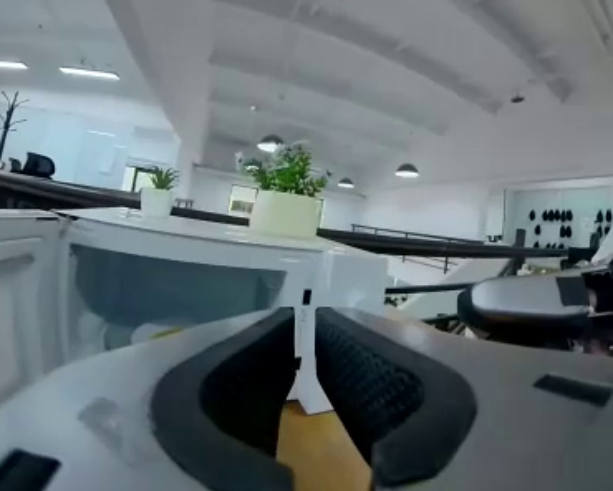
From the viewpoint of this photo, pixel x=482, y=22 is 174cm away.
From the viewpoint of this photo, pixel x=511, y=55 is 209cm away.
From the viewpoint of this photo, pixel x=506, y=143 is 413cm away.
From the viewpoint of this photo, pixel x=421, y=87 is 357cm away.
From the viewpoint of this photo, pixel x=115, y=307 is 42cm away.
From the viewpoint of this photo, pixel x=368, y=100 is 426cm away.
